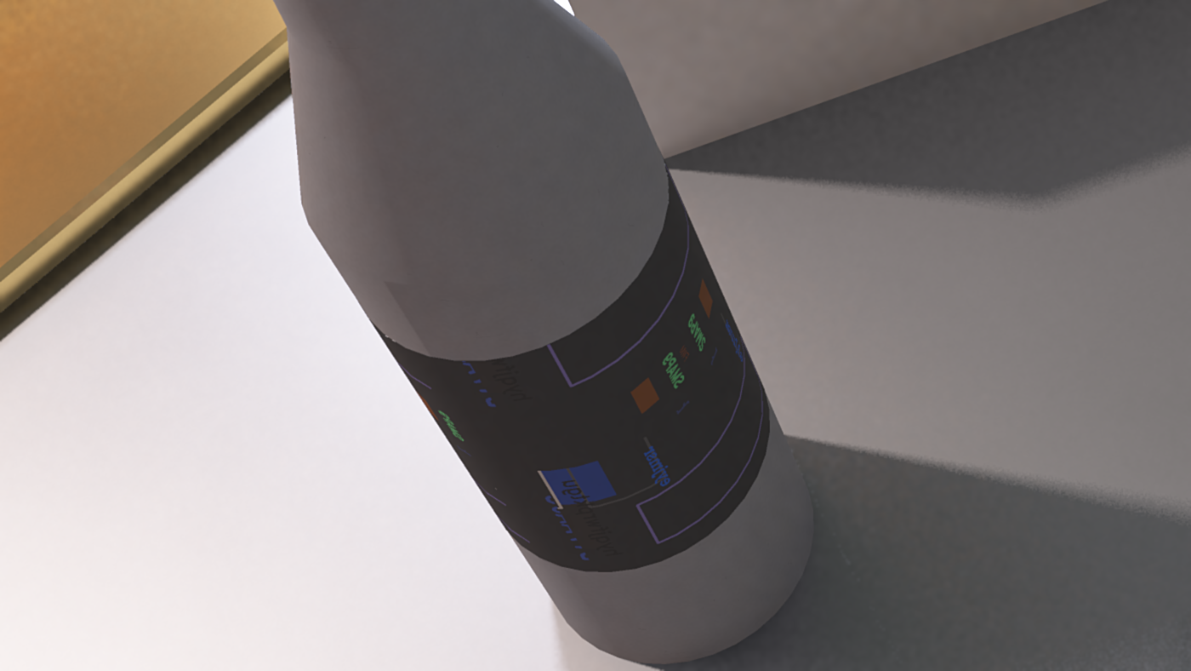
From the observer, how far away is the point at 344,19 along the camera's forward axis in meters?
0.355

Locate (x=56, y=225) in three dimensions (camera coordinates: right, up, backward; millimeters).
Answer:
(-138, 28, -605)

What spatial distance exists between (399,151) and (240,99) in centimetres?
25.9

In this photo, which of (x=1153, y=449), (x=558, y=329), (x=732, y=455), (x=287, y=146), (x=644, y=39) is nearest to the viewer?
(x=558, y=329)

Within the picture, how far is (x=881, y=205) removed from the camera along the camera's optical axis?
0.543 meters

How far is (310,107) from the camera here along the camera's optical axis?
376 mm

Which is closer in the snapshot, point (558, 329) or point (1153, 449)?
point (558, 329)

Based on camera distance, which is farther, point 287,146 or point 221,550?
point 287,146

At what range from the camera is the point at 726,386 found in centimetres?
44.3

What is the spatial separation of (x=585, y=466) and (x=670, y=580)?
46 millimetres

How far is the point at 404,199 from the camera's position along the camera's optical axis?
376mm

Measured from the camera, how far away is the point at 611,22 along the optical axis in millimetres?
533

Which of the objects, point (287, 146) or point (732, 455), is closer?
point (732, 455)

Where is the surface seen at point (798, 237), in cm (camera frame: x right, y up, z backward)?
(4.7, 2.3, -54.5)

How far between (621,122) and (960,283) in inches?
6.17

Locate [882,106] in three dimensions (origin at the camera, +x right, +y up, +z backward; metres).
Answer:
(0.068, 0.055, -0.560)

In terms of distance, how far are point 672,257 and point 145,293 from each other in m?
0.225

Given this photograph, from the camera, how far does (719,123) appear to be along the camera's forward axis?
565 mm

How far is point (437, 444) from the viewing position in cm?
54.2

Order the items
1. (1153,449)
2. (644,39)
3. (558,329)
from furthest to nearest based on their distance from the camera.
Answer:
(644,39) → (1153,449) → (558,329)

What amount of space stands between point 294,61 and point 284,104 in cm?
25.1

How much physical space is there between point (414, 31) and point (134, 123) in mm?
274

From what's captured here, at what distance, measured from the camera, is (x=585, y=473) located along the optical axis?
16.99 inches
